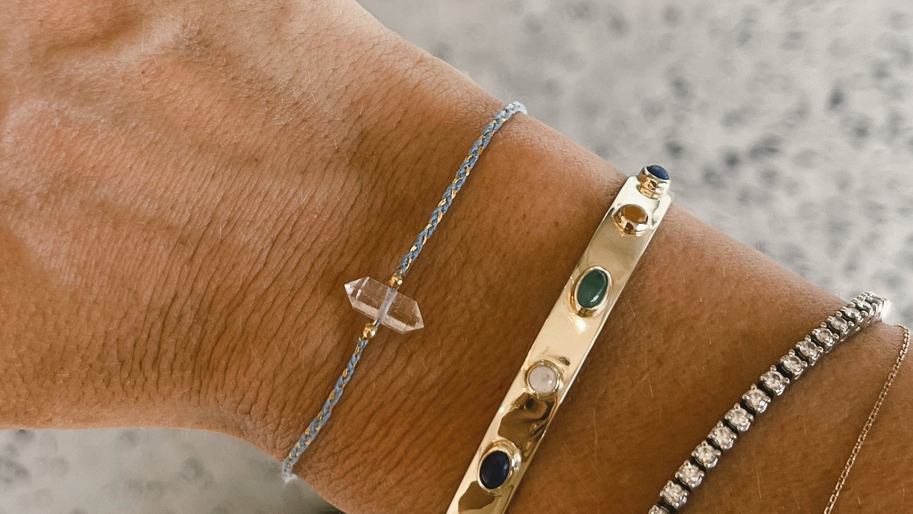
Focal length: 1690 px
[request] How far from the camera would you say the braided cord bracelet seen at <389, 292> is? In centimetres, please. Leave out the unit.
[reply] 21.8
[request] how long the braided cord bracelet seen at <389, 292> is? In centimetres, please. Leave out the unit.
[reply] 5.6
